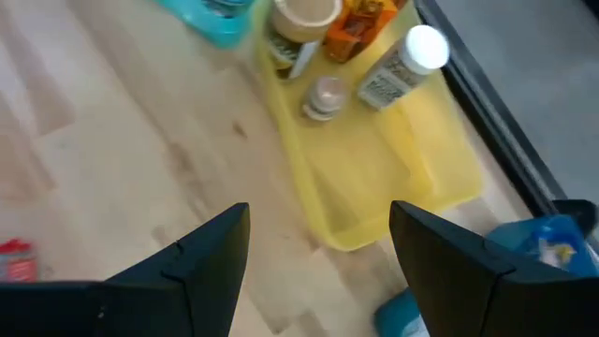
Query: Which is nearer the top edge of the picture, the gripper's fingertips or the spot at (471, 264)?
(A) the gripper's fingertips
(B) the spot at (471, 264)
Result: A
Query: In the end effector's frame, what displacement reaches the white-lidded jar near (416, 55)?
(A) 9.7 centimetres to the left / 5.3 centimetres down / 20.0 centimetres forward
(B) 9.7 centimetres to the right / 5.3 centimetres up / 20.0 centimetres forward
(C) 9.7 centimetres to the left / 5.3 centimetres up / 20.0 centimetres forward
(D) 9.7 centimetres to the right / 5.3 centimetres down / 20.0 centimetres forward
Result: B
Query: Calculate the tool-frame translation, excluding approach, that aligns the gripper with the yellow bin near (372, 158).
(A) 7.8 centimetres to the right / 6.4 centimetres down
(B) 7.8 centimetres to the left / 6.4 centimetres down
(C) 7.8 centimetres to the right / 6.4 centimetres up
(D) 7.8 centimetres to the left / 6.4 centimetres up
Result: A
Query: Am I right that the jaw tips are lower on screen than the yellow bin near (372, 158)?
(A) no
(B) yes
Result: B
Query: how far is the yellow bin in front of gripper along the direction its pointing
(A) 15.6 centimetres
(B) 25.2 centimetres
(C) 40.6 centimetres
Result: B
